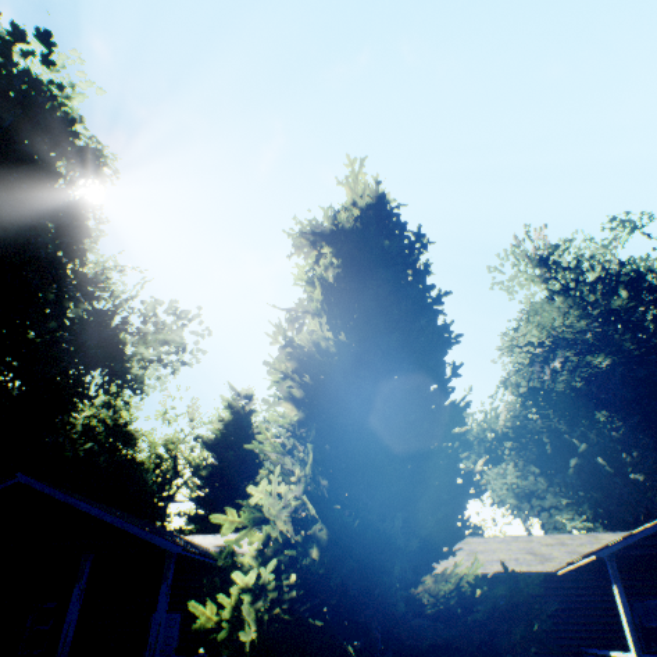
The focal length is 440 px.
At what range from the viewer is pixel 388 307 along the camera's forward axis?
29.6 ft

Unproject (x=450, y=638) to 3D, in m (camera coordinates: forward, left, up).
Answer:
(6.18, -1.83, -4.62)

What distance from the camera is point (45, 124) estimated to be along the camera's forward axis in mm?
19828

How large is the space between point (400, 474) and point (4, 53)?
2175 cm

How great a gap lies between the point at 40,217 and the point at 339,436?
1956cm

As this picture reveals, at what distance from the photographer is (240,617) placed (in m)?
6.78

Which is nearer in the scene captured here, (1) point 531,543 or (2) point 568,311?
(1) point 531,543

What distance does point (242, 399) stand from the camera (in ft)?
156

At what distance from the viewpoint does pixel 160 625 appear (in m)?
10.6

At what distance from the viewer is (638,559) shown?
12.8 metres

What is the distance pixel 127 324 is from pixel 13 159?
1266 centimetres

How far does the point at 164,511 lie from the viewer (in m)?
36.9

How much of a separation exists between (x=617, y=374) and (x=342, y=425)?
2287cm

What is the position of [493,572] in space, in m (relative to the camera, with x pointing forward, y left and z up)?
(15.44, -6.11, -9.04)

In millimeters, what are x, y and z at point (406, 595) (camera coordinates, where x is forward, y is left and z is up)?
(9020, -1684, -5750)

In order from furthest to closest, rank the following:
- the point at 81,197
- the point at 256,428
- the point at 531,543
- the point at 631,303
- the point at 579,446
the point at 256,428
the point at 81,197
the point at 631,303
the point at 579,446
the point at 531,543

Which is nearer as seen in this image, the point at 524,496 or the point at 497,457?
the point at 497,457

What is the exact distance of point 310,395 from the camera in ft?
26.0

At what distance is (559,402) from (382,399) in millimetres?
24034

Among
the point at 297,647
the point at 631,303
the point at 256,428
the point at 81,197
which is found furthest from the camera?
the point at 256,428

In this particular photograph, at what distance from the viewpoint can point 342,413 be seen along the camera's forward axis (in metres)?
8.07

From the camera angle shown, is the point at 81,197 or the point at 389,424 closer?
the point at 389,424

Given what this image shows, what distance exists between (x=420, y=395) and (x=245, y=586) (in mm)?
4398
